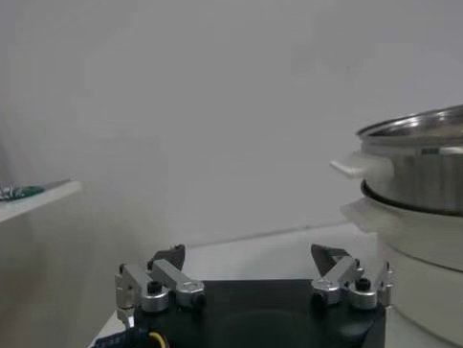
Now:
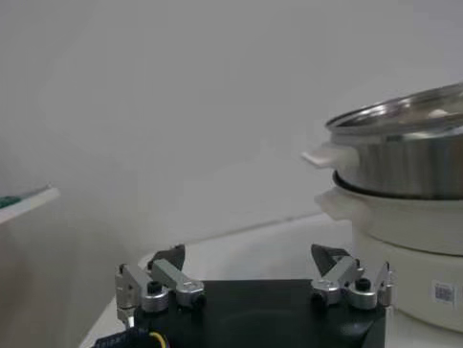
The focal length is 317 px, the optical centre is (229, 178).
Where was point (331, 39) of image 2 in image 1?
[362, 48]
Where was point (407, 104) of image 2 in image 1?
[442, 118]
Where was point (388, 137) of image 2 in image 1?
[424, 150]
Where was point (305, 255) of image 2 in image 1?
hidden
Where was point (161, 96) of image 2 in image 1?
[186, 96]
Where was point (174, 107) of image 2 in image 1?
[198, 108]
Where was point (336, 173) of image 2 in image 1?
[364, 183]
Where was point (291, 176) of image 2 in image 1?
[312, 184]
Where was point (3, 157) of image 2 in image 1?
[28, 148]
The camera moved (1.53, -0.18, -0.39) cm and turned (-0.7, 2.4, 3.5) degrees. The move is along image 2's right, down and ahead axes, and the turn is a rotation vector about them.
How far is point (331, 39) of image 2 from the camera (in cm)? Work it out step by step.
Same point in image 1: (362, 48)
Lens distortion: small
Without the rotation = (362, 48) rotated by (0.7, -2.4, -3.5) degrees = (339, 38)
Disparity in x = 339 - 331 = 8 px, too small to triangulate
Depth by eye: about 63.8 cm
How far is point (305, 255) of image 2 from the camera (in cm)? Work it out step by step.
Same point in image 1: hidden, so can't triangulate
Depth by eye: about 55.3 cm
